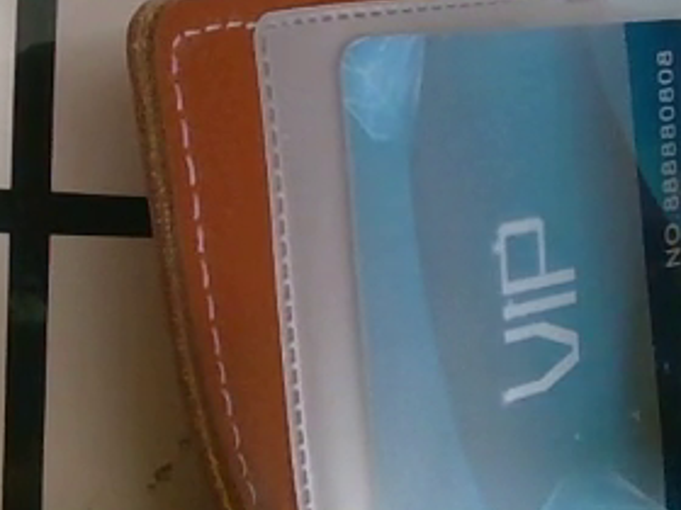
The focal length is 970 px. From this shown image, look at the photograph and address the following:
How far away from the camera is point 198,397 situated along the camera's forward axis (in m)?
0.086

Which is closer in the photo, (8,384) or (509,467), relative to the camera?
(8,384)

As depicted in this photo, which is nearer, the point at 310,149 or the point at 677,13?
the point at 310,149

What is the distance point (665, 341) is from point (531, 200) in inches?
1.19

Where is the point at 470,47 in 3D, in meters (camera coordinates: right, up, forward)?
(0.013, 0.021, 0.101)

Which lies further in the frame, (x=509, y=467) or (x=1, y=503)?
(x=509, y=467)

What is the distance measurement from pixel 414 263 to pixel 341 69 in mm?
21

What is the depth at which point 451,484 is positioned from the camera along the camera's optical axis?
0.103 metres

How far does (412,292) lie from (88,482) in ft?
0.120

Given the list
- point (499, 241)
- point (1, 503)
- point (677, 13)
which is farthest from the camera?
point (677, 13)

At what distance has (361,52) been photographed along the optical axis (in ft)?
0.302

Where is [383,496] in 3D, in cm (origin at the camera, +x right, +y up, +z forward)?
(0.4, -2.4, 9.7)

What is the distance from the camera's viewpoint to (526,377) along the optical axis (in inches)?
4.29

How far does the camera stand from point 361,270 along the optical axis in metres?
0.094

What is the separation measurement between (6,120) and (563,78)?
61 mm

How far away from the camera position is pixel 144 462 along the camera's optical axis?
3.67 inches

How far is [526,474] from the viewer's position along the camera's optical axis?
0.359 feet

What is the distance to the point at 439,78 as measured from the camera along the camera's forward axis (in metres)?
0.098

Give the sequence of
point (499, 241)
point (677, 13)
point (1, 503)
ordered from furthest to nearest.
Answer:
point (677, 13)
point (499, 241)
point (1, 503)

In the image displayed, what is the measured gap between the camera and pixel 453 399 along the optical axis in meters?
0.102

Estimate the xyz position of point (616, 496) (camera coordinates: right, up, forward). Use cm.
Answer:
(3.3, -2.9, 11.9)
